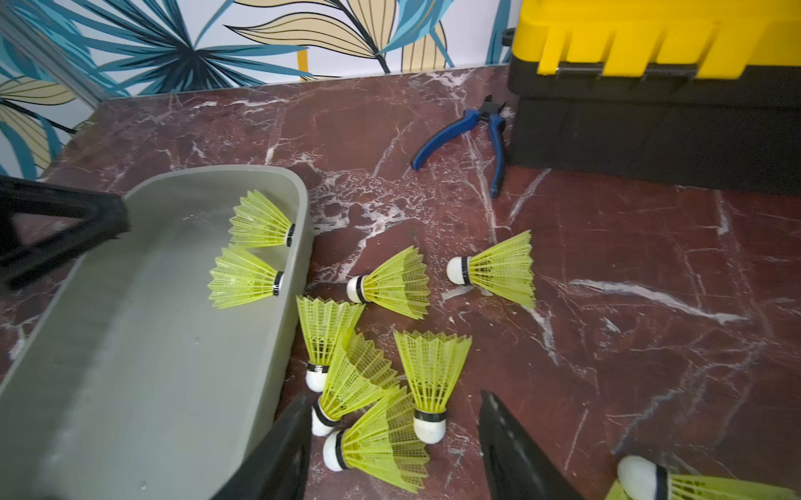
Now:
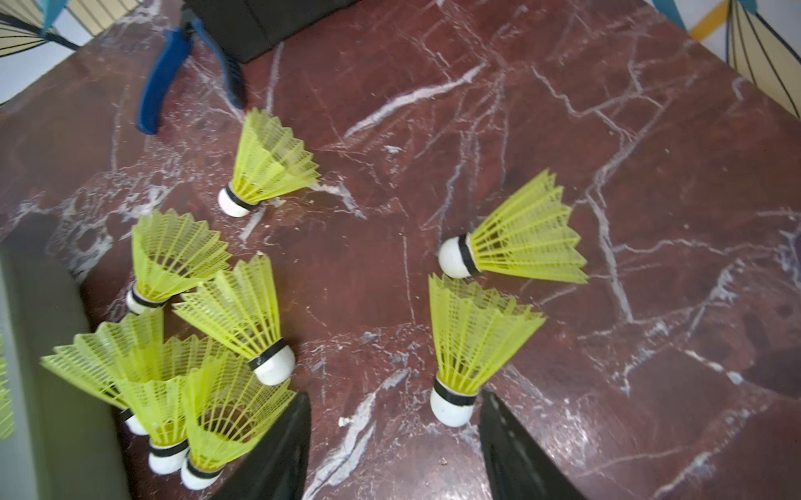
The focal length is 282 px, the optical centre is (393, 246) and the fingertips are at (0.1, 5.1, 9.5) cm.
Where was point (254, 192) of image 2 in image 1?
[483, 281]
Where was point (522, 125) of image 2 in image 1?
[766, 407]
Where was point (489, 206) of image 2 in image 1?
[690, 453]
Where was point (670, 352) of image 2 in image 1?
out of view
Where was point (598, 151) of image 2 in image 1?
out of view
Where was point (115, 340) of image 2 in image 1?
[343, 317]
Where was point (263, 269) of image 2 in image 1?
[462, 352]
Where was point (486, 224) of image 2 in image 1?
[686, 474]
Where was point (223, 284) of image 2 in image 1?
[434, 349]
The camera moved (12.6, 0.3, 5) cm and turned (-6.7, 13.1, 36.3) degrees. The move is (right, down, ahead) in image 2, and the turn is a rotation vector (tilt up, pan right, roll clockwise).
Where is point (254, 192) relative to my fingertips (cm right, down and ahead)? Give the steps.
Same point in image 1: (483, 281)
Lens distortion: small
With the camera's turn undone = (483, 281) rotated by (6.7, -13.1, -36.3) degrees = (413, 211)
Disparity in x = 413 - 254 = 159 px
Pixels from centre = 413 - 393 = 20 px
Depth = (focal length × move right - pixels from centre × move ahead) / disparity = (282 × 12.6 - 20 × 5) / 159 = (3553.2 - 100) / 159 = 3453.2 / 159 = 21.7 cm
Right of the camera ≈ -10.7 cm
Down from the camera ≈ -3.9 cm
From the fingertips = (right, down, depth) - fingertips = (-10.7, -3.9, 21.7) - (0.1, 5.1, 9.5) = (-10.8, -9.0, 12.2) cm
Would the fingertips close on that exact spot? no
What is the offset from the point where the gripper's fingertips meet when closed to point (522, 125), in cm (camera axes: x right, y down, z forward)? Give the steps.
Same point in image 1: (766, 407)
Lens distortion: small
With the camera's turn undone = (766, 407) rotated by (6.7, -13.1, -36.3) degrees = (634, 165)
Disparity in x = 634 - 522 = 112 px
Pixels from centre = 634 - 393 = 241 px
Depth = (focal length × move right - pixels from centre × move ahead) / disparity = (282 × 12.6 - 241 × 5) / 112 = (3553.2 - 1205) / 112 = 2348.2 / 112 = 21.0 cm
Right of the camera ≈ 9.7 cm
Down from the camera ≈ -8.4 cm
From the fingertips = (right, down, depth) - fingertips = (9.7, -8.4, 21.0) - (0.1, 5.1, 9.5) = (9.6, -13.5, 11.5) cm
Would the fingertips close on that exact spot? no
